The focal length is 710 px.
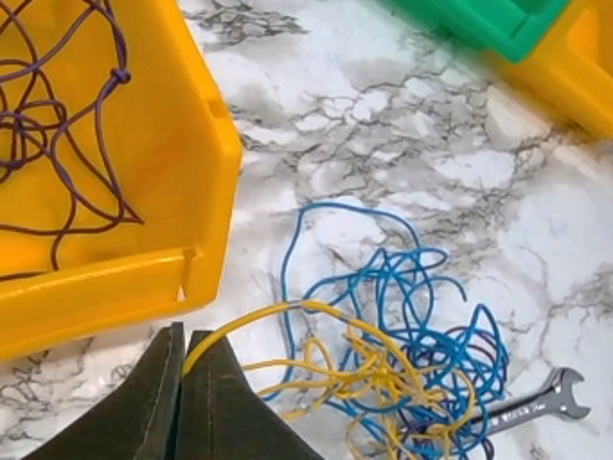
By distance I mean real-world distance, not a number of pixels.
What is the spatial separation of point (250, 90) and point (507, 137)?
7.72 inches

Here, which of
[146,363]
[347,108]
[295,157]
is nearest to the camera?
[146,363]

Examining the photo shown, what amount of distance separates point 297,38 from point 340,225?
0.367 ft

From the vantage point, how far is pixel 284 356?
12.22 inches

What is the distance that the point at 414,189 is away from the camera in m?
0.40

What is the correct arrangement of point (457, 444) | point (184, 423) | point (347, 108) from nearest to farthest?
point (184, 423) < point (457, 444) < point (347, 108)

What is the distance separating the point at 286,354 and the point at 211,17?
17.8 cm

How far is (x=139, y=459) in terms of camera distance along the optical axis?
7.9 cm

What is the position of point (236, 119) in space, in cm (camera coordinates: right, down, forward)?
(-3.5, -5.4, 34.8)

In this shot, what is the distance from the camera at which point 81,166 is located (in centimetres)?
28.5

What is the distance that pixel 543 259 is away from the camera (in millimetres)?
448

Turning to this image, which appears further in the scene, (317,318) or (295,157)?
(295,157)

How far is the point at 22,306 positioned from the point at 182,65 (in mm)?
96

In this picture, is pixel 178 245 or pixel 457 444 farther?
pixel 457 444

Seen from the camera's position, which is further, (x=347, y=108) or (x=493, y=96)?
(x=493, y=96)

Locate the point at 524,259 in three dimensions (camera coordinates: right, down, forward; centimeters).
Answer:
(12.8, 1.8, 43.6)

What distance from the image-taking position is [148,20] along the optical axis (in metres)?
0.25

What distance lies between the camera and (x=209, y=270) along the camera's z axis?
0.832 feet

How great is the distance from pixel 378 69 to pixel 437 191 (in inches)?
3.17

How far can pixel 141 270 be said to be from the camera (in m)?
0.24

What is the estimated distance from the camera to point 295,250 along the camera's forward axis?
33.8 cm

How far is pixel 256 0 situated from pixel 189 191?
7.03 inches

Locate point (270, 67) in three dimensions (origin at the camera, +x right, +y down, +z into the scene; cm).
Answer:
(-2.0, -8.6, 37.6)
